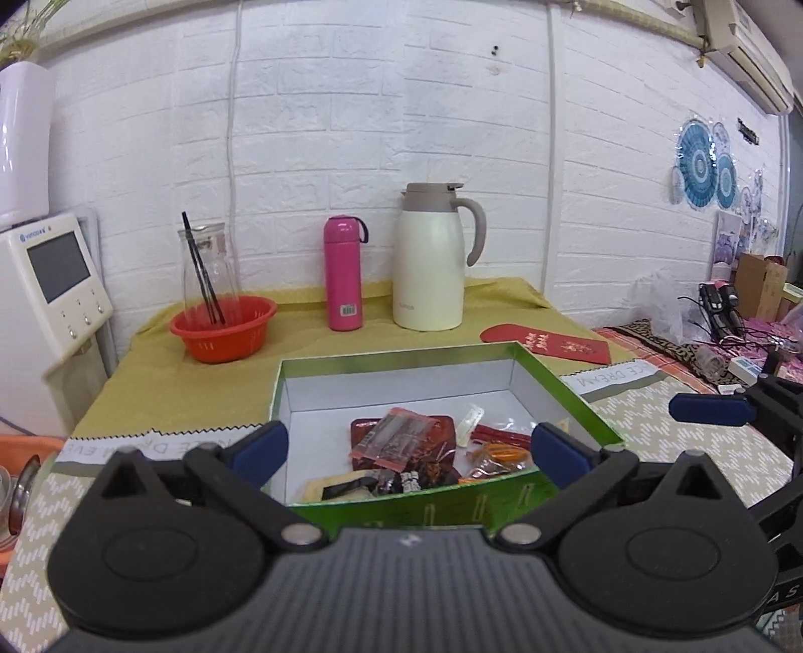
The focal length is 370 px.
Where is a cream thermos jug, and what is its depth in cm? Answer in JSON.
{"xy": [430, 263], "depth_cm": 62.6}
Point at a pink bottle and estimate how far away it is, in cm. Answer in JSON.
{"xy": [341, 232], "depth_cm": 60.3}
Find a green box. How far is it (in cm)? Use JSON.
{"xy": [319, 395], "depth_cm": 40.8}
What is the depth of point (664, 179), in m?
0.861
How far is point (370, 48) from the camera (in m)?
0.549
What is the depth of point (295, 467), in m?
0.326
